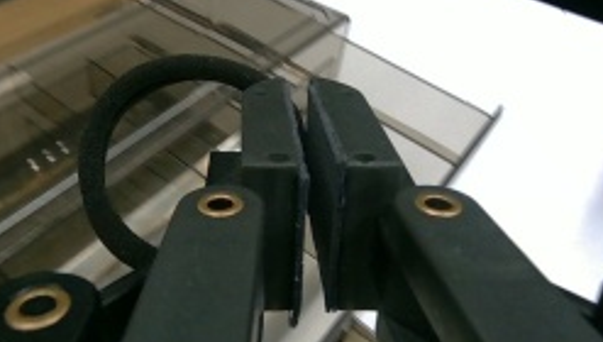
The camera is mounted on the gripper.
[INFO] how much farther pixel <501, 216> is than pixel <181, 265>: 23 cm
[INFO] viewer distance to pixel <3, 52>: 23 cm
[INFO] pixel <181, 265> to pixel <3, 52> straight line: 22 cm
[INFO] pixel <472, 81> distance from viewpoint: 38 cm
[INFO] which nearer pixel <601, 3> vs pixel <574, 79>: pixel <574, 79>
